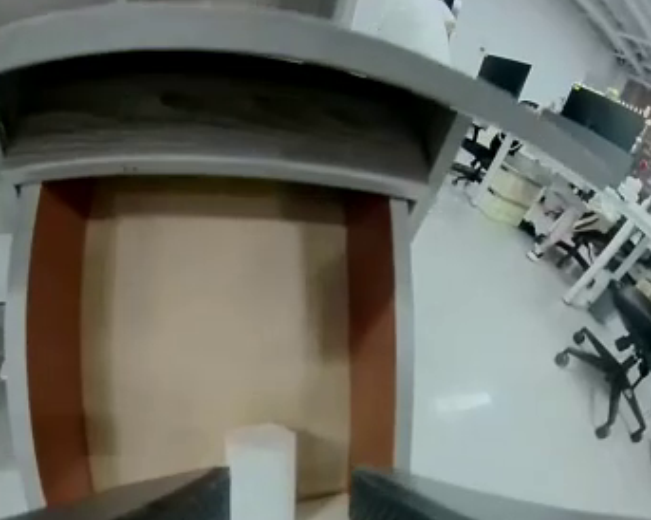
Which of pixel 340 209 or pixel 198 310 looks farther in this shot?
pixel 340 209

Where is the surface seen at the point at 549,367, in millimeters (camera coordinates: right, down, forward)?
(1040, 426, 1098)

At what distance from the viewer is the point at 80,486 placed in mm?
96

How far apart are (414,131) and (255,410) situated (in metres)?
0.176

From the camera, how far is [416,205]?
154 millimetres

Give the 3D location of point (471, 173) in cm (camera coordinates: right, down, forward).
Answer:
(161.6, -100.4, 315.2)

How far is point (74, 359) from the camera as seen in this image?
0.120 metres

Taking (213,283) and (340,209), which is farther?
(340,209)

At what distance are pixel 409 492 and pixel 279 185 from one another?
173 millimetres

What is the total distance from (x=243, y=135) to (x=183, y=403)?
142 millimetres

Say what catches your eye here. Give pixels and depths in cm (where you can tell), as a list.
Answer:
- small white cylinder [262,465]
- brown wooden drawer [207,323]: 15.1 cm

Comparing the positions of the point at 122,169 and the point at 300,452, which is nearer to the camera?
the point at 122,169

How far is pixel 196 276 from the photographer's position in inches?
6.12

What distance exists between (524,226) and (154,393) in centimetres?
337.8

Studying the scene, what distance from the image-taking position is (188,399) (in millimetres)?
137

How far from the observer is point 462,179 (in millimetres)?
3161

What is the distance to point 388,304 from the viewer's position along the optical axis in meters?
0.142

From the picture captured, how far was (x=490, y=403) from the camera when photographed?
850 mm
